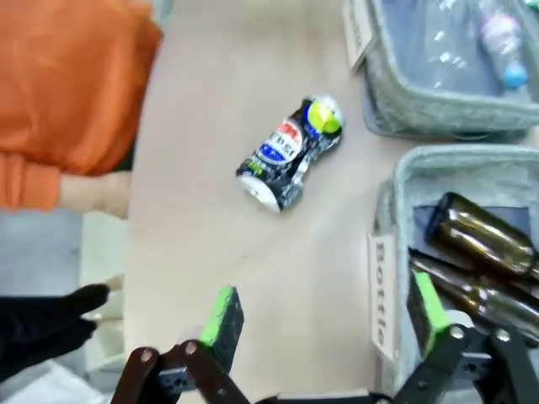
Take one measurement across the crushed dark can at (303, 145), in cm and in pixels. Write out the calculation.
Actual size ≈ 12.6 cm
Edges: (255, 196), (339, 109)
Apparent size = √((339 - 255)² + (196 - 109)²) = 121 px
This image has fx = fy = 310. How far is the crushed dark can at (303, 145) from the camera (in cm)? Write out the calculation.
Depth = focal length · actual size / apparent size = 310 · 12.6 / 121 = 32.3 cm
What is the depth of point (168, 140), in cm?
39.5
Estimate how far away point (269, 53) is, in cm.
39.0
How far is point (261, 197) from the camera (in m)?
0.32
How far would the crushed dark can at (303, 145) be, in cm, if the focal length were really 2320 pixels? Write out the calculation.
Depth = focal length · actual size / apparent size = 2320 · 12.6 / 121 = 241.6 cm
